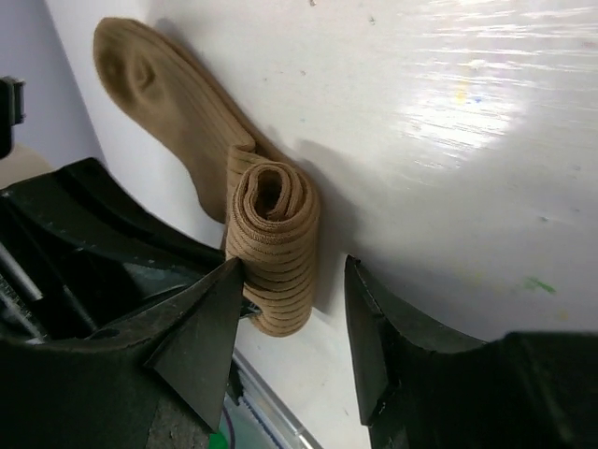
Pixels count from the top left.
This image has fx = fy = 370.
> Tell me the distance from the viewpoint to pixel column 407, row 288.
12.9 cm.
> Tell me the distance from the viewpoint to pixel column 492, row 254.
9.7 cm.
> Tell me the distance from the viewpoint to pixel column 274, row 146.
16.2 cm.
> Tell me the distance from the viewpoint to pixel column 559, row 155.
7.6 cm.
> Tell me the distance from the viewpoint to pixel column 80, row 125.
54.5 cm.
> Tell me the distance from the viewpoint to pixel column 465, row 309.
11.2 cm.
